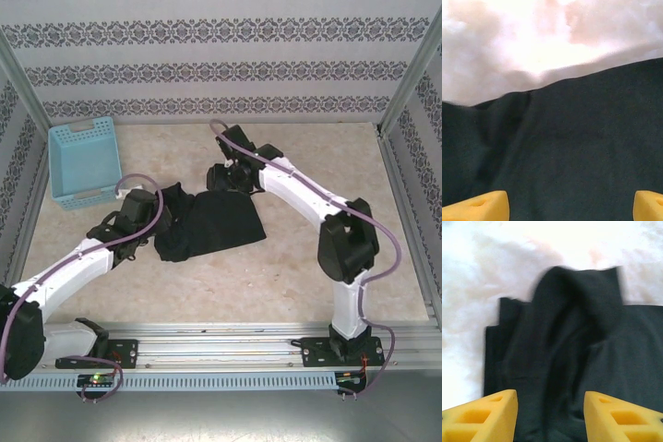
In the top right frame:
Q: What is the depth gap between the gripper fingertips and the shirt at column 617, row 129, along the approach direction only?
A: ~9.8 centimetres.
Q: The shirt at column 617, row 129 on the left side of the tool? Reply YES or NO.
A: NO.
